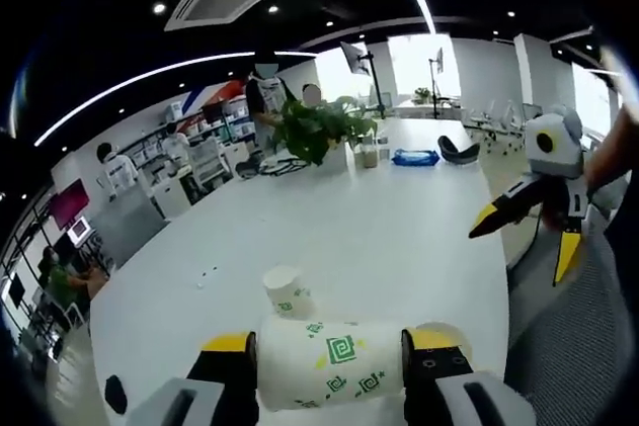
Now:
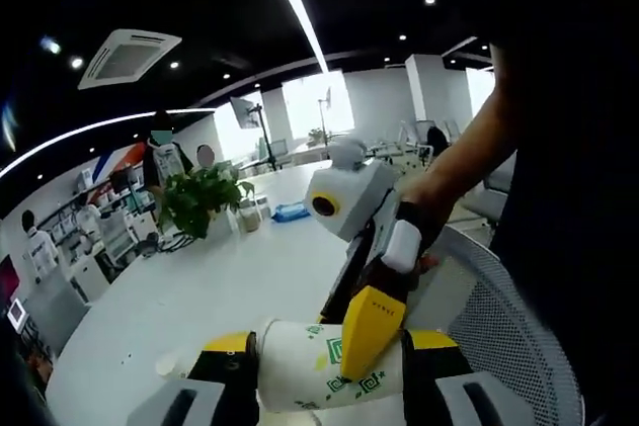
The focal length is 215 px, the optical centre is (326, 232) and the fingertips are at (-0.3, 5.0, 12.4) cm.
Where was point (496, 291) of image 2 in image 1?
[602, 275]
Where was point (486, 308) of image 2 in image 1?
[590, 291]
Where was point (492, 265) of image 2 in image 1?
[604, 250]
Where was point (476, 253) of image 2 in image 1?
[594, 235]
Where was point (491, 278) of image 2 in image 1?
[601, 262]
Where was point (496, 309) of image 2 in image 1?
[598, 292]
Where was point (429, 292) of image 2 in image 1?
[541, 267]
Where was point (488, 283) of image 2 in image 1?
[599, 265]
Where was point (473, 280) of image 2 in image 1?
[584, 261]
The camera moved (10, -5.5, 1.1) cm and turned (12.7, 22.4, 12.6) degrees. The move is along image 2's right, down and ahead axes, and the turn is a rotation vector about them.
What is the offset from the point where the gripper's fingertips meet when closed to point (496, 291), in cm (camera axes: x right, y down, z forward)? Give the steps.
Same point in image 1: (602, 275)
Lens distortion: too large to triangulate
Depth by eye ≈ 17.2 cm
Right of the camera ≈ 18.5 cm
Down from the camera ≈ 6.5 cm
From the fingertips = (right, down, depth) − fingertips = (18.5, 6.5, 17.2) − (-0.3, 5.0, 12.4) = (18.8, 1.5, 4.8) cm
Between the fingers? no
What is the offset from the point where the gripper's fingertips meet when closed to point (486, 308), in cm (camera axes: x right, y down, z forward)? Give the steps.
Same point in image 1: (590, 291)
Lens distortion: too large to triangulate
Depth by eye ≈ 18.5 cm
Right of the camera ≈ 18.4 cm
Down from the camera ≈ 8.8 cm
From the fingertips = (right, down, depth) − fingertips = (18.4, 8.8, 18.5) − (-0.3, 5.0, 12.4) = (18.7, 3.8, 6.1) cm
Between the fingers? no
